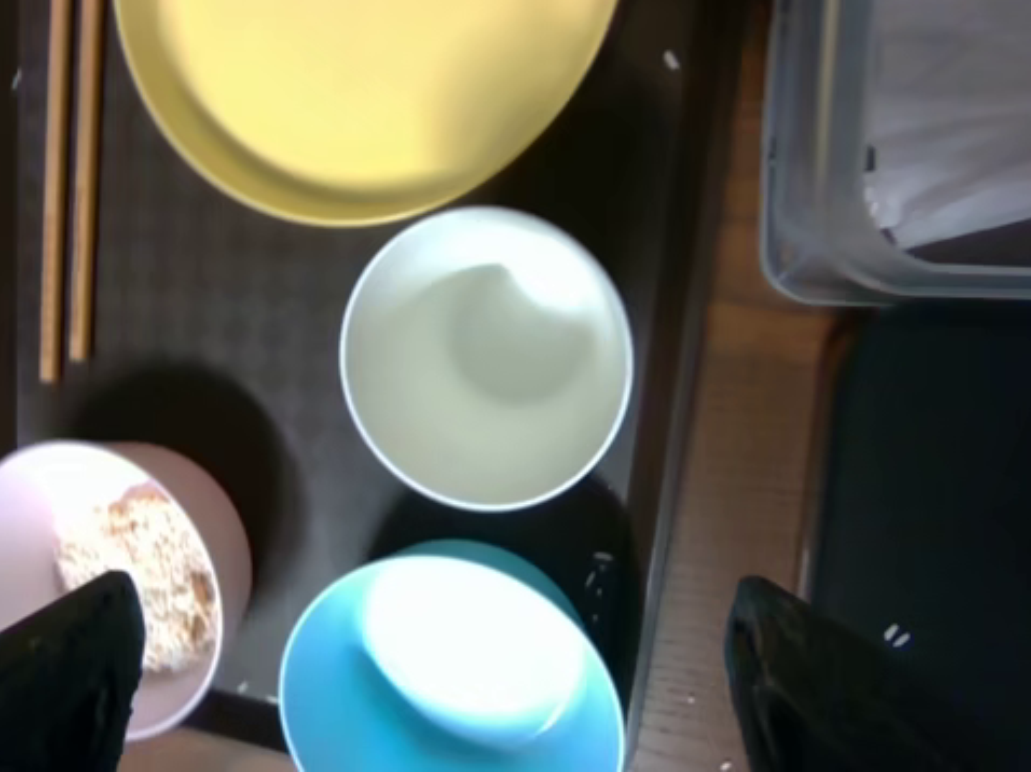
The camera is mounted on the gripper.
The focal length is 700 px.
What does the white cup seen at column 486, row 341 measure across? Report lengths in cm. 7.5
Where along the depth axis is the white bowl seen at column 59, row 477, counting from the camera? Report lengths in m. 0.290
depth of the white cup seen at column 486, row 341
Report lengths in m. 0.261
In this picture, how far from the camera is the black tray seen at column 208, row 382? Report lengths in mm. 292
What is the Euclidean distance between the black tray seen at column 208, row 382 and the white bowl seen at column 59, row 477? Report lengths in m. 0.073
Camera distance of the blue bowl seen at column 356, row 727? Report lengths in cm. 27.1
